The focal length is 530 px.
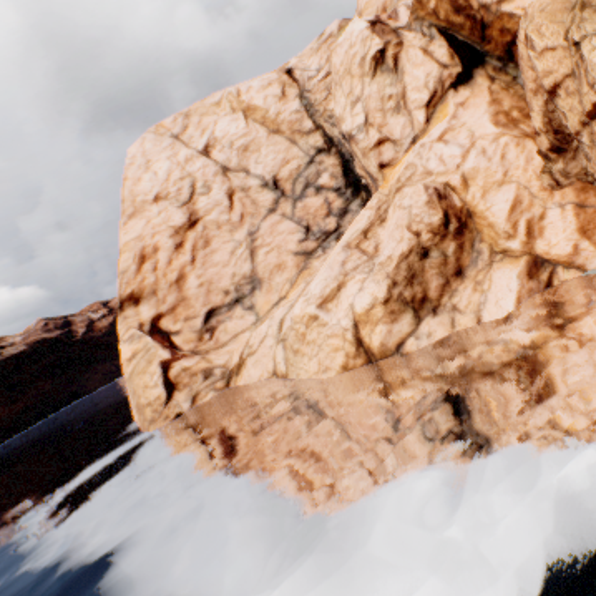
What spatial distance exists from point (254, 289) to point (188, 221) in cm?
1120

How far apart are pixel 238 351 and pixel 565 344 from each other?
104 ft

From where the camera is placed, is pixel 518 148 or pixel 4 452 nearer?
pixel 518 148

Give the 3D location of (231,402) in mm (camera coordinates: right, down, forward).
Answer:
(-4600, 7528, 41344)

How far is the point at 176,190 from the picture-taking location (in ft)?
198

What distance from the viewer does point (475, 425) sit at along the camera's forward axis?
18809mm

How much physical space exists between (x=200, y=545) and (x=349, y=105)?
1427 inches

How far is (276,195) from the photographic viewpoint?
56857mm

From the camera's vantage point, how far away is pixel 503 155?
3168 centimetres

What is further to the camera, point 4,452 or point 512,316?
point 4,452

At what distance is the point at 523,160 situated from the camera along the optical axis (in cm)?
3107

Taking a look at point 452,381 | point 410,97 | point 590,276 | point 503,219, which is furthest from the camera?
point 410,97

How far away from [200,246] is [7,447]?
165 ft

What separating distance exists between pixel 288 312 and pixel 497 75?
24892 mm

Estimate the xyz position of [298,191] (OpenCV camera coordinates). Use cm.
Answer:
(20, -1136, 5593)

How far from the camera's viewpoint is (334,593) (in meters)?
15.1

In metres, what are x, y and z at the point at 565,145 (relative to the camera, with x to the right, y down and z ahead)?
(15.92, -9.13, 29.01)

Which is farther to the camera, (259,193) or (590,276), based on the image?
(259,193)

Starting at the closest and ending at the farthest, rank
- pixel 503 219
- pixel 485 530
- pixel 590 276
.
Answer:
pixel 485 530
pixel 590 276
pixel 503 219

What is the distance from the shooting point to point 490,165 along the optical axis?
105 feet

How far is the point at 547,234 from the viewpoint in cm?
2838

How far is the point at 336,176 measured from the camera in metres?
54.3

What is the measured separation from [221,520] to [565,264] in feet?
69.5
